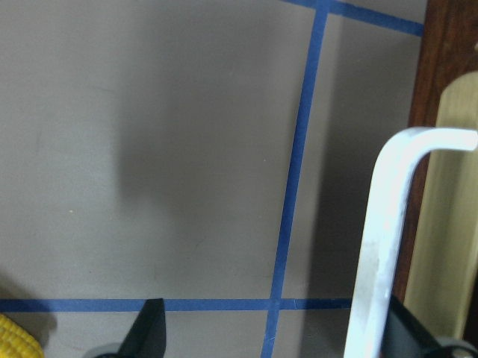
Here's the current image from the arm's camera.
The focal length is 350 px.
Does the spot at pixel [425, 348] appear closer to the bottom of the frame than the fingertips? Yes.
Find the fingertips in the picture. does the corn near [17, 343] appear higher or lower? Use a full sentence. The corn near [17, 343] is lower in the picture.
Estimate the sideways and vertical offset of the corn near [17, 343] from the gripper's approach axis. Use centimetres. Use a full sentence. In gripper coordinates, pointing the fingers straight at the corn near [17, 343] calls for a shift of 15.4 cm left and 5.2 cm down.
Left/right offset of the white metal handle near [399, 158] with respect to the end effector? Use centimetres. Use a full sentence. For the fingers to line up with the white metal handle near [399, 158], the hand should shift 5.3 cm right.
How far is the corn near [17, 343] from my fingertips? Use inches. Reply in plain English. Straight-line range from the fingertips to the corn near [17, 343]: 6.7 in.
